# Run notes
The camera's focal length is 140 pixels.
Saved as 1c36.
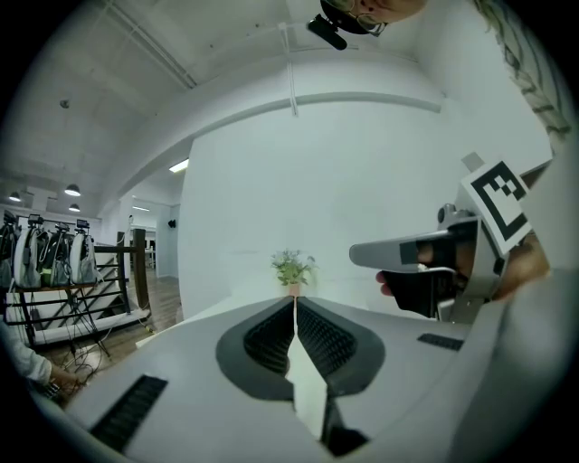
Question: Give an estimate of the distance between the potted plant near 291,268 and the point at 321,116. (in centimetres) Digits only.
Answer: 100.8

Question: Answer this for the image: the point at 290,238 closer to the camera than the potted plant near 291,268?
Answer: no

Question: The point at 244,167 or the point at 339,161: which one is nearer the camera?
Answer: point at 339,161

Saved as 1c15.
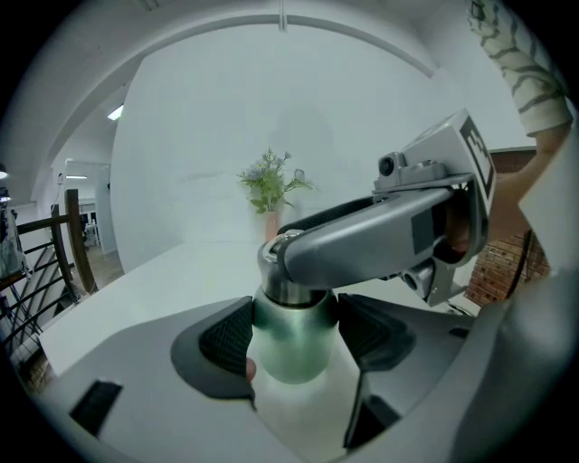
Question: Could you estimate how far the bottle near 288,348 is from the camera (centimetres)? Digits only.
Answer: 9.2

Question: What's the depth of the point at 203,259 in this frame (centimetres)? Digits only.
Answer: 38.7

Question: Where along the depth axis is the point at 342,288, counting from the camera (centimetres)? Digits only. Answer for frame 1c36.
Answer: 65.1

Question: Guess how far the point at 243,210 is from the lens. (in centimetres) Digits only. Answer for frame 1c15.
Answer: 52.2

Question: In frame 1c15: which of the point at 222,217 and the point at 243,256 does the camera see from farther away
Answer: point at 222,217

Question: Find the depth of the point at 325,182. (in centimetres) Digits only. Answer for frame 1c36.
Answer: 73.0

